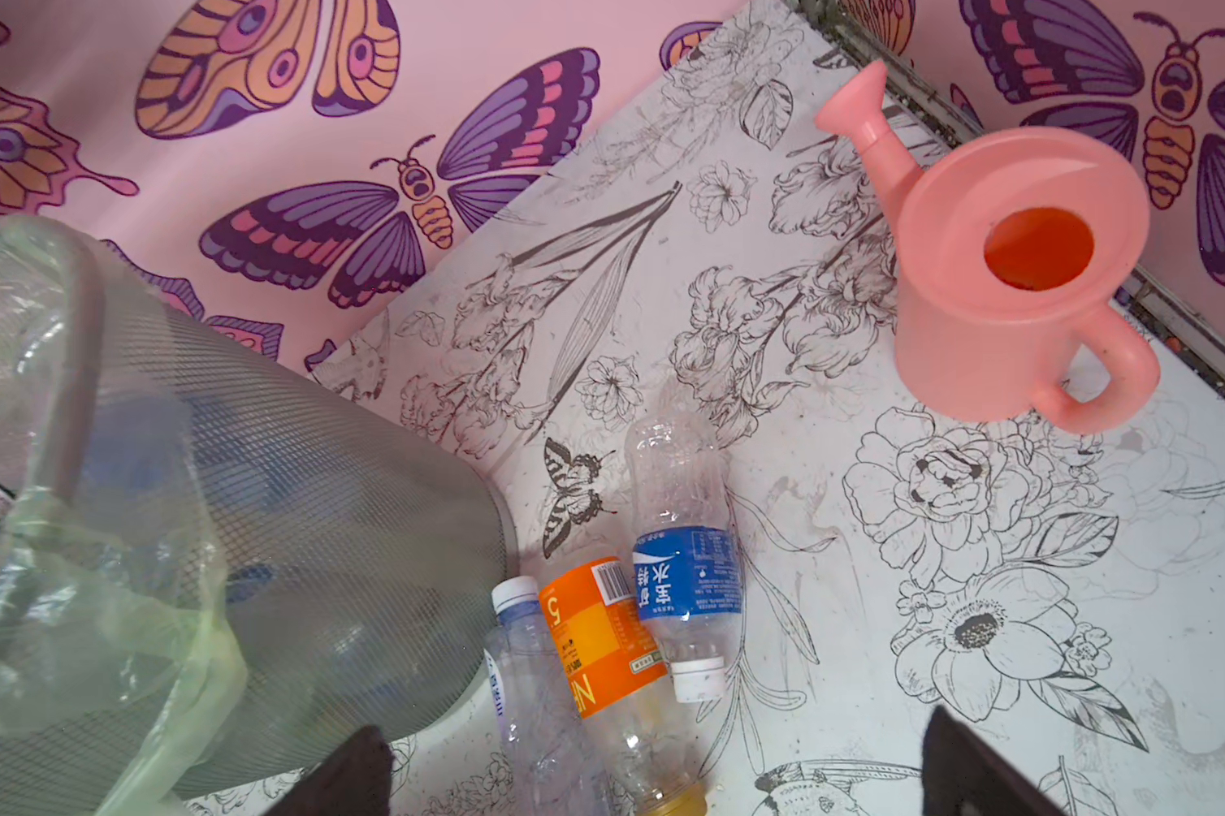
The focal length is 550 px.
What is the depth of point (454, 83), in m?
0.462
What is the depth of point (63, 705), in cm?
17.4
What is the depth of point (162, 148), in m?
0.414
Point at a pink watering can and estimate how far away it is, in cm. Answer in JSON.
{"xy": [1019, 225], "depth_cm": 24.6}
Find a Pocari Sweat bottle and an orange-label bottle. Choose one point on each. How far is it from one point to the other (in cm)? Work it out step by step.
Pocari Sweat bottle: at (683, 553), depth ≈ 31.8 cm
Orange-label bottle: at (613, 662), depth ≈ 32.3 cm
Difference across the image ≈ 7.3 cm
Depth difference = 32.3 − 31.8 = 0.5 cm
Straight-line distance = √(difference across the image² + depth difference²) = √(7.3² + 0.5²) = 7.3 cm
